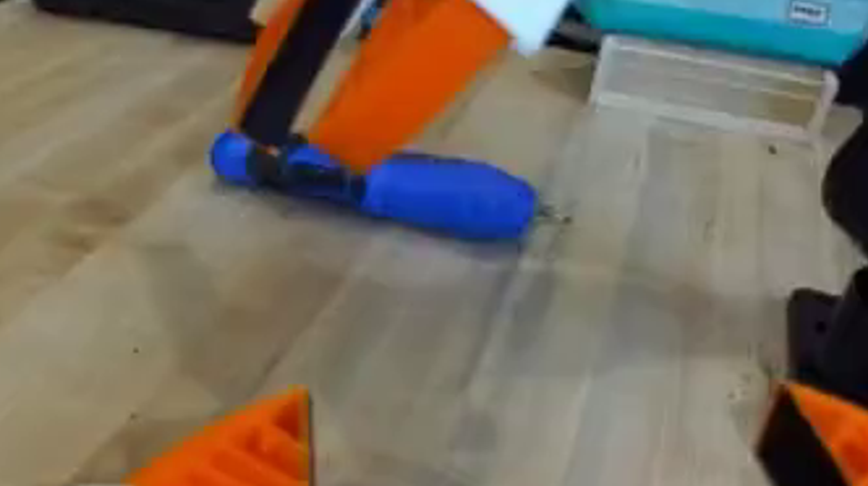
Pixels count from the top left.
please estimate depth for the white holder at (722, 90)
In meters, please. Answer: 0.784
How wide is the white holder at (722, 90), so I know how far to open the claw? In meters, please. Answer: 0.060
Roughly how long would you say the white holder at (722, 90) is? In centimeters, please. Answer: 18.7
